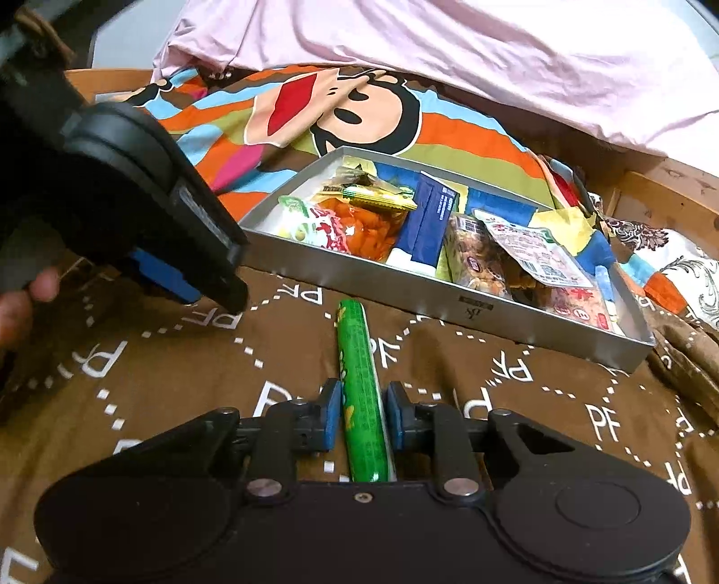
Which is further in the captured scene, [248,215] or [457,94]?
[457,94]

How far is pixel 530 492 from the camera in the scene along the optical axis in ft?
0.166

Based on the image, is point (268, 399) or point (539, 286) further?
point (539, 286)

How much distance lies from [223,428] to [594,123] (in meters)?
0.759

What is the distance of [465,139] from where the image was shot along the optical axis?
1.572 ft

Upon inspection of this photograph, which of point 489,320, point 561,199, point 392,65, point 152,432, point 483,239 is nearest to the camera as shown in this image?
point 152,432

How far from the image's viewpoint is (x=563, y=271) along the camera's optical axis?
0.809 ft

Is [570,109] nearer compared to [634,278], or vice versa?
[634,278]

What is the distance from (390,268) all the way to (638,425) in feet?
0.653

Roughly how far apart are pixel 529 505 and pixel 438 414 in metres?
0.047

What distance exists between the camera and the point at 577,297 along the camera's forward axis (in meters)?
0.254

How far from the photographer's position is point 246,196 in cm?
30.7

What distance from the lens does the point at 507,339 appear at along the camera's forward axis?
0.749 feet

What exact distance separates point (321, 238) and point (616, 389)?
241mm

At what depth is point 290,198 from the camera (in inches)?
9.72

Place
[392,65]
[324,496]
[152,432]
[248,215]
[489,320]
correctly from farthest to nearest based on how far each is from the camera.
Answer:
[392,65]
[248,215]
[489,320]
[152,432]
[324,496]

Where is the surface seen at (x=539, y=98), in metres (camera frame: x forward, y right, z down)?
(0.503, 0.346, -0.419)

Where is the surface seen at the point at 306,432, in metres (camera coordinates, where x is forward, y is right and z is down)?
(0.093, -0.017, 0.036)

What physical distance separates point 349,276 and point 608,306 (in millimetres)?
261

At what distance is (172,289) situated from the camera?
0.542ft

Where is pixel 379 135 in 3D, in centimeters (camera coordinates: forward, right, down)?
(46.2, 2.3, -26.4)

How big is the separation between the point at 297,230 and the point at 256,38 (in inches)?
29.00

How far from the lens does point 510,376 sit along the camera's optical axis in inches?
7.59
